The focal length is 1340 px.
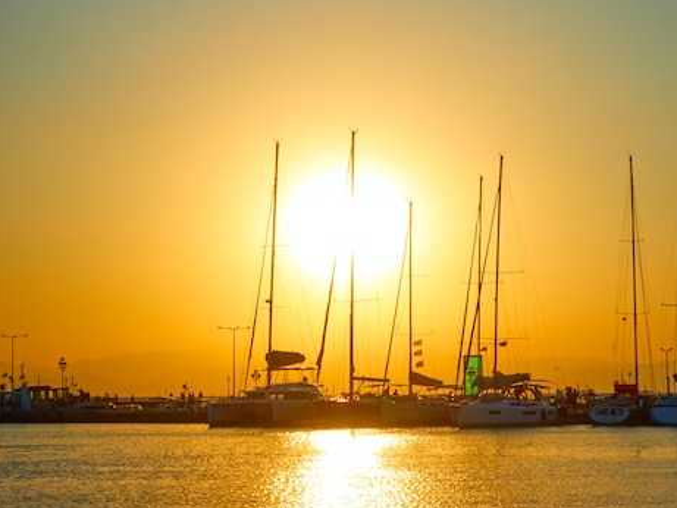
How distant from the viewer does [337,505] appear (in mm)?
59962

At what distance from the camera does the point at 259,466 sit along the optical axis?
80.1 meters

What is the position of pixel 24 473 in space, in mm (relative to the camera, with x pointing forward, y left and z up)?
(77281, 18021, -12606)

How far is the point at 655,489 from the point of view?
64.9 meters

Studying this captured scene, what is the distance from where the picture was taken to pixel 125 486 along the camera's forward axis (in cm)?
6928

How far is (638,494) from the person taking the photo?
206ft

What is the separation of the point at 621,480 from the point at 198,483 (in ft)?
72.5

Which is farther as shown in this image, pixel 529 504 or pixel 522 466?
pixel 522 466

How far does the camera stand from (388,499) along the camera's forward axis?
61.8 m

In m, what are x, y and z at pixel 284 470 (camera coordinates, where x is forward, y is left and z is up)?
(77.33, 3.14, -12.53)

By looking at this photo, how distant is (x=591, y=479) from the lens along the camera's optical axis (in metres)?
69.9

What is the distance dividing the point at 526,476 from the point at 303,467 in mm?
13967

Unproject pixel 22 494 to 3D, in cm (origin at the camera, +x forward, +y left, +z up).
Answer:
(6581, 1542, -1174)

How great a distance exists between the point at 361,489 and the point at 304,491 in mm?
2855

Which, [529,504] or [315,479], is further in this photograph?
[315,479]

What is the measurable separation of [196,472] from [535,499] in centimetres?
2388

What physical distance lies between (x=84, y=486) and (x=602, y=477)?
27227 millimetres

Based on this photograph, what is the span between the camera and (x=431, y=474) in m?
73.2

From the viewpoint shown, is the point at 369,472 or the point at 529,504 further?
the point at 369,472

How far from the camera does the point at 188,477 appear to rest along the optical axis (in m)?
73.9

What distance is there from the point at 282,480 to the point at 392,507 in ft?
44.5
